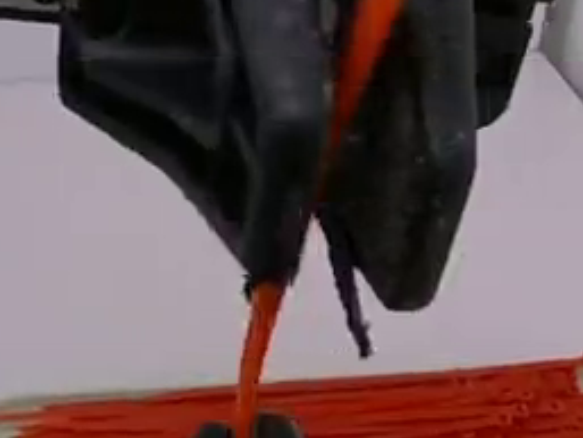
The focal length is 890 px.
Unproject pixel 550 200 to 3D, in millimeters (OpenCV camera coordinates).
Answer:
(196, -15, 691)

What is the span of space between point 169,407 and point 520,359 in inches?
8.45

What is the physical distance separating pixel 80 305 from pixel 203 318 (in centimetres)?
8.1

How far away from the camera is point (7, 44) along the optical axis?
31.05 inches

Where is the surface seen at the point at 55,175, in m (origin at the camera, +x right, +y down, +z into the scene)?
(-0.186, -0.034, 0.694)

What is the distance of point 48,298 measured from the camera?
58.3 cm

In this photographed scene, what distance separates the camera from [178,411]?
508mm

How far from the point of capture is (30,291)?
58.9 cm

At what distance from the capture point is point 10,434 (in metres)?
0.494

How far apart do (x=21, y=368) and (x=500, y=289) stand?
31.3cm

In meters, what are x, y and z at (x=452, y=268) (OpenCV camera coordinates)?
(0.109, 0.033, 0.622)

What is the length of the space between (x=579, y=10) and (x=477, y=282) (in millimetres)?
368

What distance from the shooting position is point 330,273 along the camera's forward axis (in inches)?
24.04

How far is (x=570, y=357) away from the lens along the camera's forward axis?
561 mm

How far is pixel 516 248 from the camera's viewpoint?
644 millimetres

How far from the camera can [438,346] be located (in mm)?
564

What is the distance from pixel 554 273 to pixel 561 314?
0.135 feet
